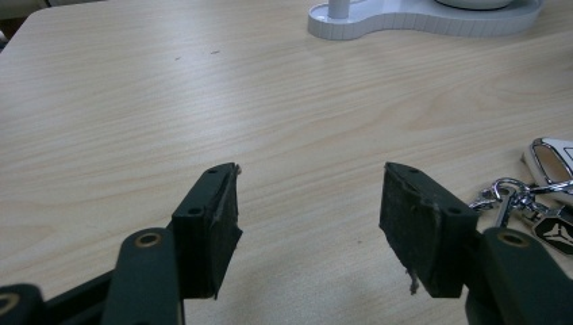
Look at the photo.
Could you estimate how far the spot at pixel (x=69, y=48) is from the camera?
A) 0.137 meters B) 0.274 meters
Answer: B
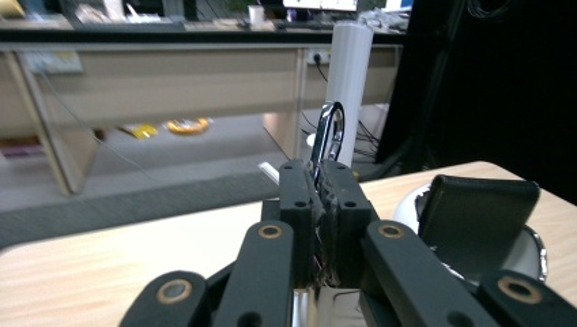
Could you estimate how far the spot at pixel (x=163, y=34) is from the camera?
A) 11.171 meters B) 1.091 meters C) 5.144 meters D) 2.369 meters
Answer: B
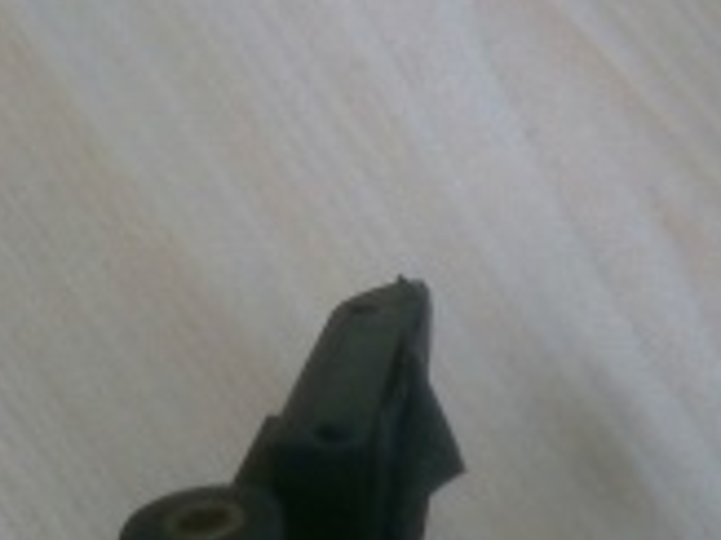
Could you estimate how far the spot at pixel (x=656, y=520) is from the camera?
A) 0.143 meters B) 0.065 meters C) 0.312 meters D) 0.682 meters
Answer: A
